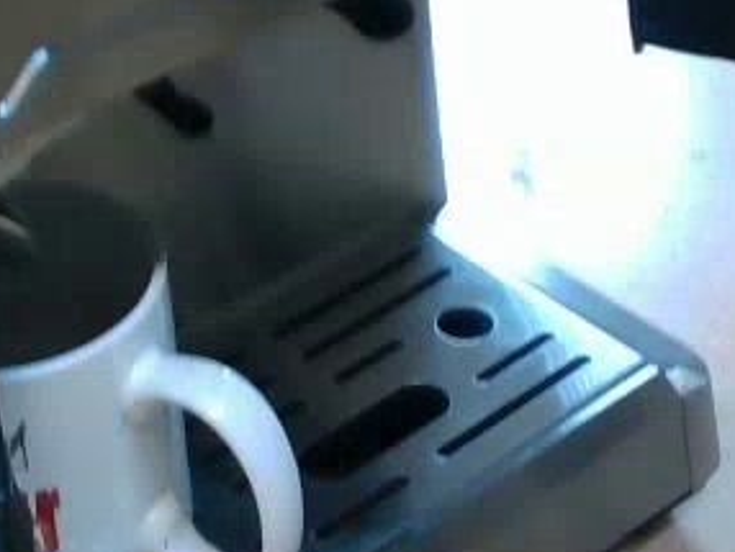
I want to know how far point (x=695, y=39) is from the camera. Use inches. 7.8 inches
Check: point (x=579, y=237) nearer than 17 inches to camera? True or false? false
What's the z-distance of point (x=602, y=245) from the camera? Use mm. 643 millimetres
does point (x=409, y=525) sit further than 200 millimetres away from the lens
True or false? true
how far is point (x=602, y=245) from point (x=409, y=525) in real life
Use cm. 23.2 centimetres
